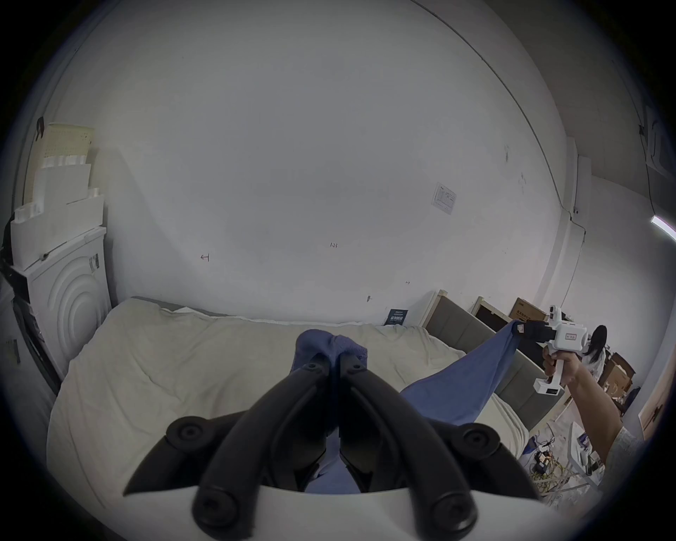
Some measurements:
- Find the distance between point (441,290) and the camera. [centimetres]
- 141.1 centimetres
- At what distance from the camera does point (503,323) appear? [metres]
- 1.514 metres
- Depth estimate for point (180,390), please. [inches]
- 16.8 inches
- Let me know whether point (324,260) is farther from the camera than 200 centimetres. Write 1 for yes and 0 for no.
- 0
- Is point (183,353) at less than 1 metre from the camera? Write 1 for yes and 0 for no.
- 1
